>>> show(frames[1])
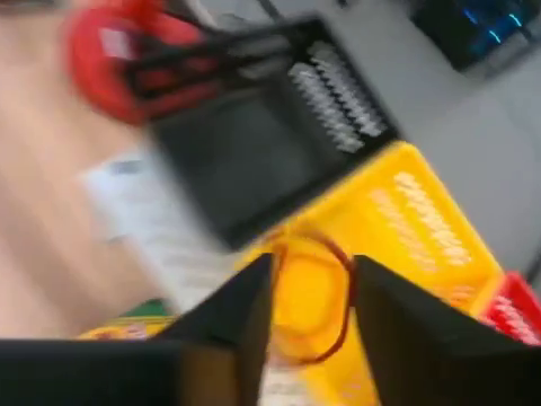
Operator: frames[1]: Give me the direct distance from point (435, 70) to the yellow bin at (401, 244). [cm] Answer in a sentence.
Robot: Point (435, 70) and the yellow bin at (401, 244) are 208.5 cm apart.
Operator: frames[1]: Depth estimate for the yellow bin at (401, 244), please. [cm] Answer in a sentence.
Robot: Relative to the camera, the yellow bin at (401, 244) sits at a depth of 27.6 cm.
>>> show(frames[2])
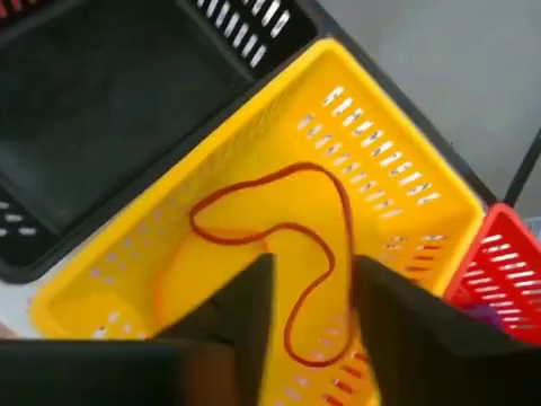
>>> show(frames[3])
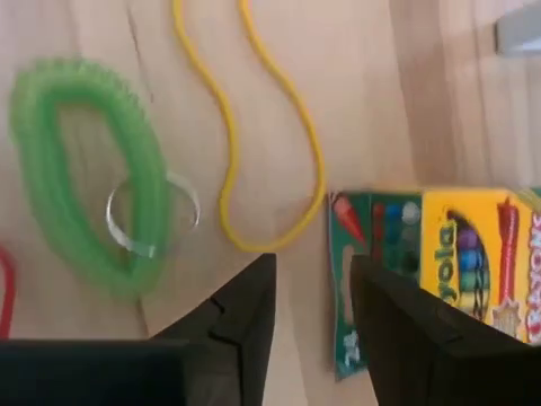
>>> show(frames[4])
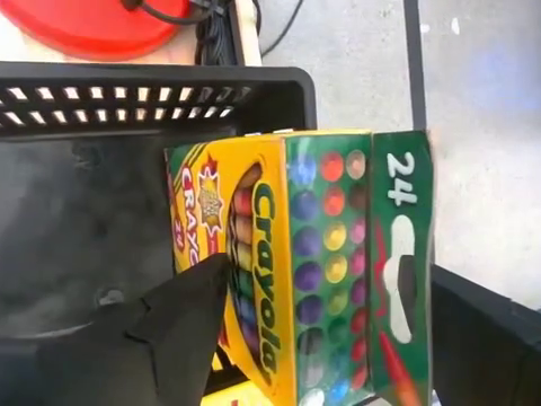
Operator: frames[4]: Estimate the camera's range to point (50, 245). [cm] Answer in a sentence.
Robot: The camera's distance to point (50, 245) comes out to 25.6 cm.
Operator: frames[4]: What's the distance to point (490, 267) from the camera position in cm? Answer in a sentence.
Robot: Measured from the camera, point (490, 267) is 169.7 cm away.
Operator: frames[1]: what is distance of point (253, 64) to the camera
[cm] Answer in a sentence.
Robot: Point (253, 64) appears at a camera distance of 25.5 cm.
